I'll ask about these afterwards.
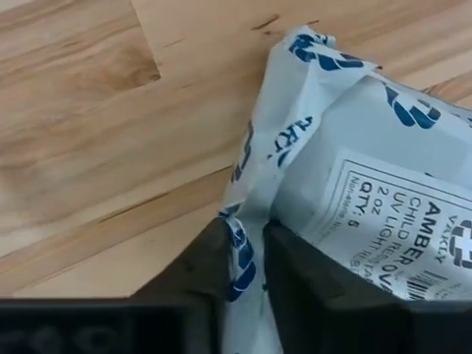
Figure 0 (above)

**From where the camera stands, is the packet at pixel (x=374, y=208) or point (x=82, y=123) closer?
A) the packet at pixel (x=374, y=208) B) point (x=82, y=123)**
A) the packet at pixel (x=374, y=208)

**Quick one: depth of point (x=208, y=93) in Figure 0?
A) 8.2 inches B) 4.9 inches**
B) 4.9 inches

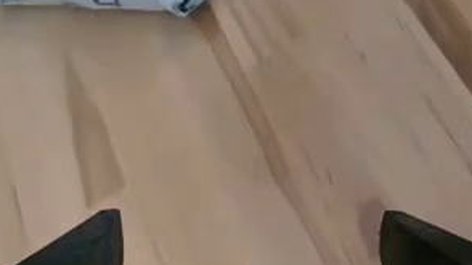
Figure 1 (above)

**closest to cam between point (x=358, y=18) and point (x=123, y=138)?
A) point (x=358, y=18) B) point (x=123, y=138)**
A) point (x=358, y=18)

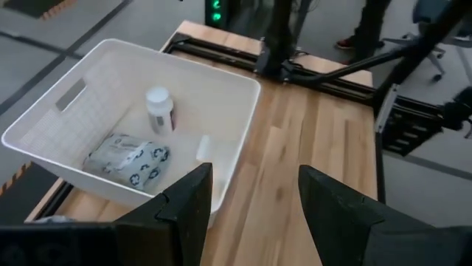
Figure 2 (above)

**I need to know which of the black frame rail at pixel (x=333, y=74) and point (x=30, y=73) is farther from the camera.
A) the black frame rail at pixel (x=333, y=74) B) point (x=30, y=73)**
B) point (x=30, y=73)

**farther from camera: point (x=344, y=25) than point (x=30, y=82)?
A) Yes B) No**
A) Yes

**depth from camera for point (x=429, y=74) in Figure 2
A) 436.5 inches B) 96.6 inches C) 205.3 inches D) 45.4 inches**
B) 96.6 inches

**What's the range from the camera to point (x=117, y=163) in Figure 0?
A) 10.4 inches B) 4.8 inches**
B) 4.8 inches

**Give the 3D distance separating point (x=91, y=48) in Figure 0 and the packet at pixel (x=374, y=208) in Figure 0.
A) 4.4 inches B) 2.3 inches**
A) 4.4 inches

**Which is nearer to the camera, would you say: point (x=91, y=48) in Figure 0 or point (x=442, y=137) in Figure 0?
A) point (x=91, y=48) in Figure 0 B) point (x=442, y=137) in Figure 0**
B) point (x=442, y=137) in Figure 0

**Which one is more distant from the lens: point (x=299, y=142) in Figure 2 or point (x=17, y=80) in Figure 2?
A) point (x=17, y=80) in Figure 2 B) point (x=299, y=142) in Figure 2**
A) point (x=17, y=80) in Figure 2

